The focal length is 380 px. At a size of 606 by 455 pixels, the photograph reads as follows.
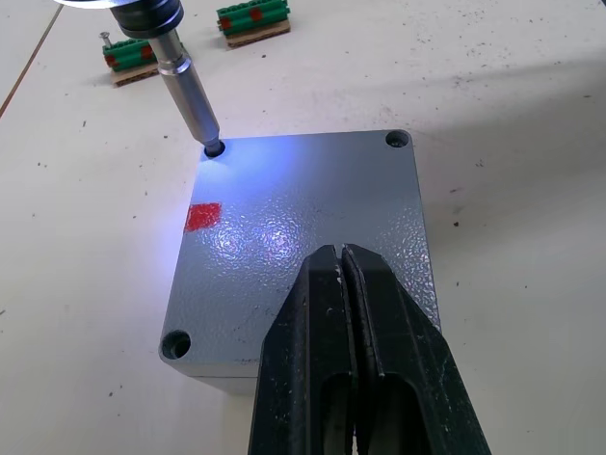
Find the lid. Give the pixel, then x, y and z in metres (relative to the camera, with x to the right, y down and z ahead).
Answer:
(303, 237), at (0.000, 0.003, 0.109)

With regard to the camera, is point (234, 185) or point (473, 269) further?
point (473, 269)

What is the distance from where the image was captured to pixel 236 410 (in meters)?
0.14

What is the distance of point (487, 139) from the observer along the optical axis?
7.73 inches

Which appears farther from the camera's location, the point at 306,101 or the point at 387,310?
the point at 306,101

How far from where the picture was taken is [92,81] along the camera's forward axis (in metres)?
0.26

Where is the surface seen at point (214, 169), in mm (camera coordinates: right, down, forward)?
(-30, -19, 127)

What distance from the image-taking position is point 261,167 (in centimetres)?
12.4

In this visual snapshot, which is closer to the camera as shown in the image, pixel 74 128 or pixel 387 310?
pixel 387 310

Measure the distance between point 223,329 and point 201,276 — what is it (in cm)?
1.7

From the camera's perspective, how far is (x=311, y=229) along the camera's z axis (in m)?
0.11

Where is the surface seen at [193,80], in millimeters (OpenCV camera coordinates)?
(-32, -42, 108)

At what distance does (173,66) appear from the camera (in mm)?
101

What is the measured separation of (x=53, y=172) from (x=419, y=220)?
0.21 metres

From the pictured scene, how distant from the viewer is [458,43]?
23.9cm

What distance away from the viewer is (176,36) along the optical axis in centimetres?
9.7

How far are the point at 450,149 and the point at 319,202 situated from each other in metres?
0.11

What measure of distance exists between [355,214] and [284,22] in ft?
0.67
